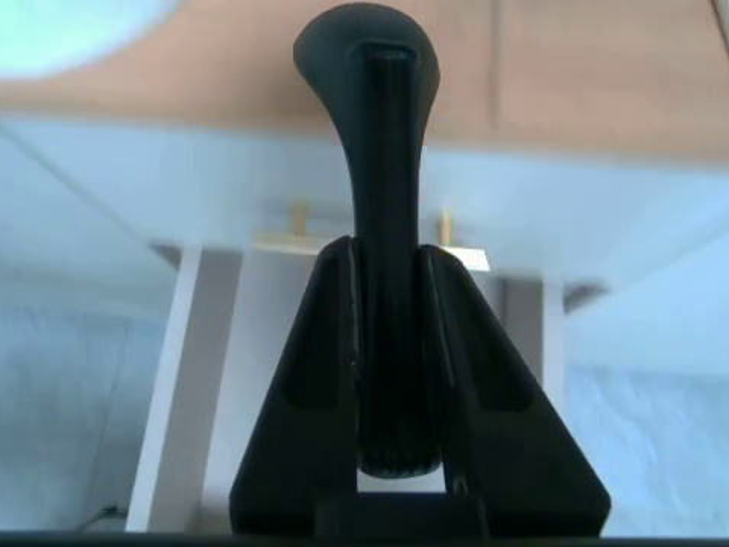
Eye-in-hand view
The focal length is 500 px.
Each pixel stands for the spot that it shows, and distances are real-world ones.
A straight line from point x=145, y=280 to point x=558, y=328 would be 443 millimeters long.
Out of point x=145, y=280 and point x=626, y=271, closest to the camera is point x=626, y=271.
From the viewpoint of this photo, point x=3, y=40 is 178 millimeters away.
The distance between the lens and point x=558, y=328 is 463 millimeters.
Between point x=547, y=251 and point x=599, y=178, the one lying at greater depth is point x=547, y=251.
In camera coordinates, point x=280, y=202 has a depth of 308 millimeters.
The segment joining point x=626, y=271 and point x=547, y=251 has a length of 76 millimeters.
